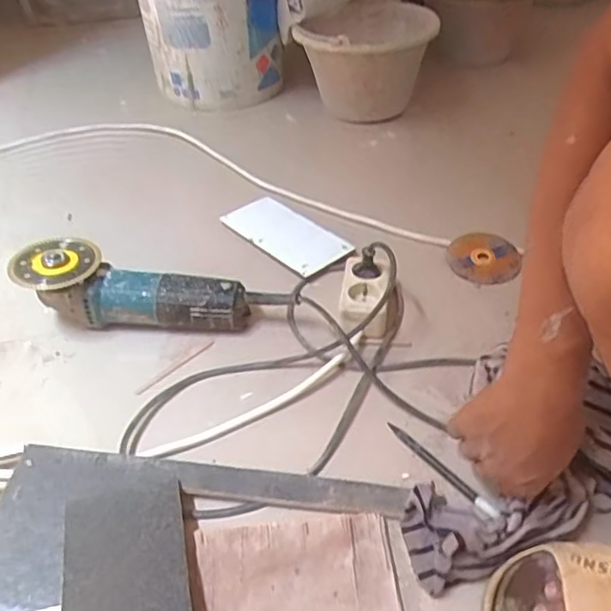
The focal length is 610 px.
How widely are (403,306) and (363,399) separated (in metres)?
0.15

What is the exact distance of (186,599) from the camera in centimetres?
46.1

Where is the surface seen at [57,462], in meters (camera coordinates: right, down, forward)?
(-0.231, 0.146, 0.567)

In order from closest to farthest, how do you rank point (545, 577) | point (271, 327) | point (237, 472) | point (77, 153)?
point (545, 577), point (237, 472), point (271, 327), point (77, 153)

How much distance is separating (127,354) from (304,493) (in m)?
0.29

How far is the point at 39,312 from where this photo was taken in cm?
73.7

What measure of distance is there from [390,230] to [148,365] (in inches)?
15.00

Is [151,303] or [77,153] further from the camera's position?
[77,153]

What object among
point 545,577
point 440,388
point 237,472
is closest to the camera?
point 545,577

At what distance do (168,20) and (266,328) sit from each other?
27.32 inches

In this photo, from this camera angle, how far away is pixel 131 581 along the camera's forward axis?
1.550 ft

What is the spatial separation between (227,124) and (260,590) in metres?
0.92

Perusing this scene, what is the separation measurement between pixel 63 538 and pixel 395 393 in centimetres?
34.8

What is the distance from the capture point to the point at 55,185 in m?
1.02

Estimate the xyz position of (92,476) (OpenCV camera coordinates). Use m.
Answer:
(-0.195, 0.157, 0.555)

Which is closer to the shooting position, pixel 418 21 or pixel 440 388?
pixel 440 388

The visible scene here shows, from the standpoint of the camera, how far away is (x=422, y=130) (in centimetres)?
115.4

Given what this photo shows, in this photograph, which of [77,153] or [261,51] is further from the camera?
[261,51]

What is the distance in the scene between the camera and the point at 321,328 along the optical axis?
0.75 metres

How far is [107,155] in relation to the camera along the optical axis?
106.0cm

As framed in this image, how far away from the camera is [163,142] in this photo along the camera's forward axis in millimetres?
1108

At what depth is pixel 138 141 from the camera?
3.577 feet

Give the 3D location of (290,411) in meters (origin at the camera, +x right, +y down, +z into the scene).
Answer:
(-0.016, 0.114, 0.650)
